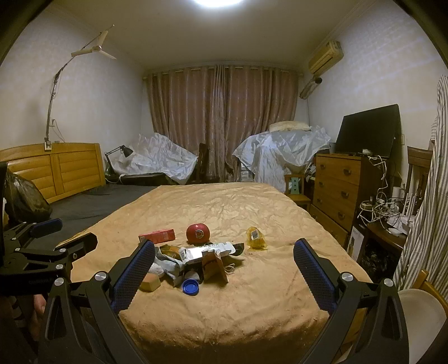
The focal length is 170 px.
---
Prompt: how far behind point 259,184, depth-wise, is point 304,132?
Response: Approximately 61 cm.

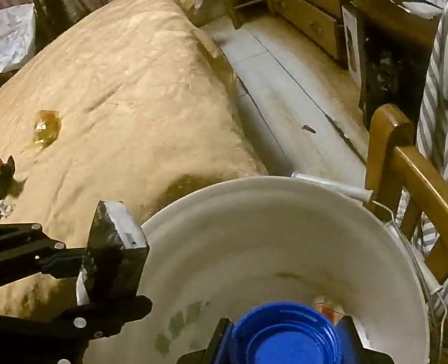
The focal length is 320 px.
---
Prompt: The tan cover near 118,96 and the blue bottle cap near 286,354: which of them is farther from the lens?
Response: I'd go with the tan cover.

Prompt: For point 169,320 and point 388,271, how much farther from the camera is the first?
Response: Something like 10 cm.

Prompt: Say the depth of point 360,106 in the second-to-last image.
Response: I'd estimate 120 cm.

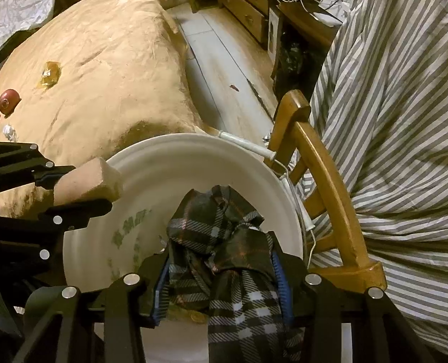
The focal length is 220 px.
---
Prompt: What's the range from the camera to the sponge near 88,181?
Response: 15 cm.

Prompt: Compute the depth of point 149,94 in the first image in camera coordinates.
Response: It's roughly 244 cm from the lens.

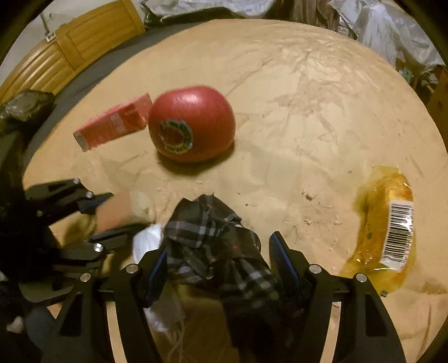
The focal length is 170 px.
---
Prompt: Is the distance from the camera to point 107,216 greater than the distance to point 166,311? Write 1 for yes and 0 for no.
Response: 1

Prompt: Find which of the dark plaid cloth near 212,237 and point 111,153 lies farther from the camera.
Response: Point 111,153, I'd say.

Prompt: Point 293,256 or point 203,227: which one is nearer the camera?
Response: That's point 293,256.

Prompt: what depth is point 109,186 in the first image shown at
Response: Roughly 152 cm from the viewpoint.

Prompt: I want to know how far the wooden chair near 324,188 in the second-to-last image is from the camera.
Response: Looks like 25 cm.

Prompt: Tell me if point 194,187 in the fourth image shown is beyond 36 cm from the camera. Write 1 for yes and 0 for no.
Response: 0

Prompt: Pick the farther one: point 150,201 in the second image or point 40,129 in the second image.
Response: Point 40,129 in the second image lies farther out.

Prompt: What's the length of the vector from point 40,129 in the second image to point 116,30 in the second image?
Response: The distance is about 46 cm.

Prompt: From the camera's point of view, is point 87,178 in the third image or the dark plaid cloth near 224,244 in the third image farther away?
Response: Point 87,178 in the third image lies farther out.

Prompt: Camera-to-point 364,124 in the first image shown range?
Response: The depth is 114 cm.

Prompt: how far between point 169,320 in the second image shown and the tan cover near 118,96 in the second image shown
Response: Just about 37 cm.

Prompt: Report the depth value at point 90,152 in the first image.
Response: I'd estimate 141 cm.

